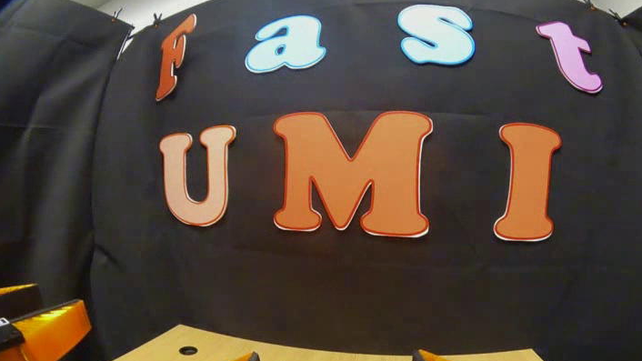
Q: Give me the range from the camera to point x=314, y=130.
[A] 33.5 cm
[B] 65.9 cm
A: [B] 65.9 cm
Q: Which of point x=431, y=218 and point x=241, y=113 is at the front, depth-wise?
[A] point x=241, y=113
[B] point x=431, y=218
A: [B] point x=431, y=218
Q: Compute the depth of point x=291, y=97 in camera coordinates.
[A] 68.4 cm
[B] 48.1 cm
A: [A] 68.4 cm
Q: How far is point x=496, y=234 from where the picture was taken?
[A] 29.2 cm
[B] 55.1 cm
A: [B] 55.1 cm
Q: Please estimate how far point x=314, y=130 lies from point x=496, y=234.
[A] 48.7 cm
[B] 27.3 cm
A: [A] 48.7 cm
